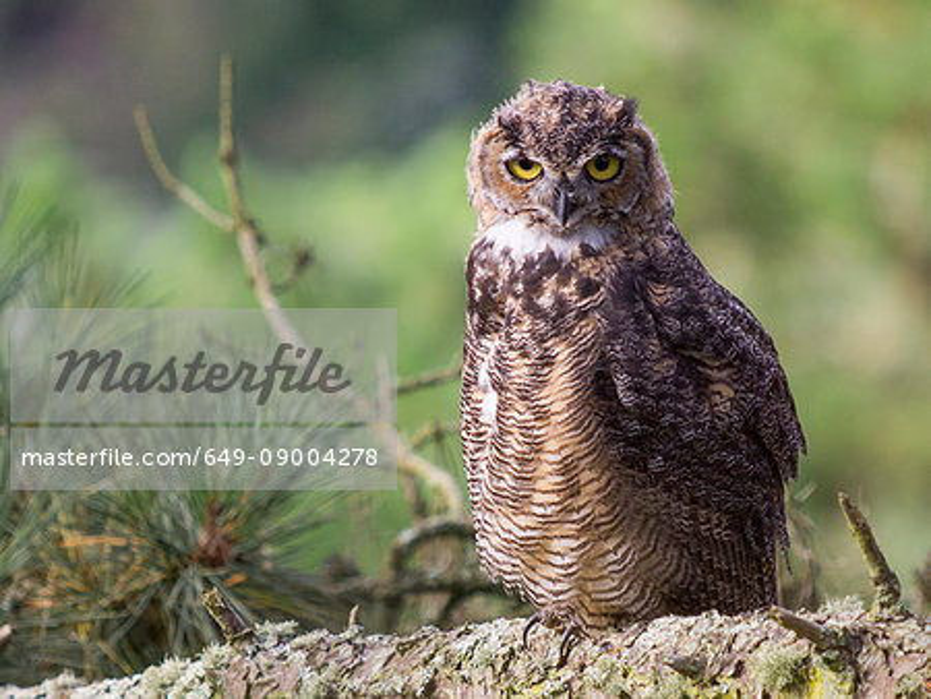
What's the straight distance from the bare twig seen at column 257, row 267 over to the owl seen at column 611, row 379? (in feet) Use a full sentence.
The vector from the bare twig seen at column 257, row 267 to the owl seen at column 611, row 379 has a length of 1.5 feet.
which one is more distant the bare twig seen at column 257, row 267 or the owl seen at column 611, row 379
Use a full sentence.
Comparing the owl seen at column 611, row 379 and the bare twig seen at column 257, row 267, the more distant object is the bare twig.
Judging from the image, how far is the spot at pixel column 621, row 325 from the spot at pixel column 623, row 174? (in feet) Use a full sentence.
Taking depth into account, the spot at pixel column 621, row 325 and the spot at pixel column 623, row 174 are 0.4 feet apart.
Distance of the spot at pixel column 621, row 325 from camera < 3 feet?
Nope
